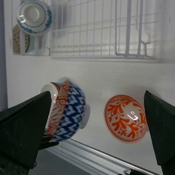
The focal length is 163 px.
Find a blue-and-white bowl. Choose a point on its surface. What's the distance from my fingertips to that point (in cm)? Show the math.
Where the fingertips would meet: at (96, 95), depth: about 14.9 cm
Blue-and-white bowl: at (34, 15), depth: about 49.0 cm
Ahead = object depth - fingertip depth = 49.0 - 14.9 = 34.1 cm
Right of the fingertips: about -20.3 cm
Down from the fingertips: about -19.8 cm
Total distance = sqrt(ahead^2 + right^2 + down^2) = sqrt(34.1^2 + (-20.3)^2 + (-19.8)^2) = 44.4 cm
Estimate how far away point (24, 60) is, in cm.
74.8
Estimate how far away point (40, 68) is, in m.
0.67
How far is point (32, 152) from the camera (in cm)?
11.0
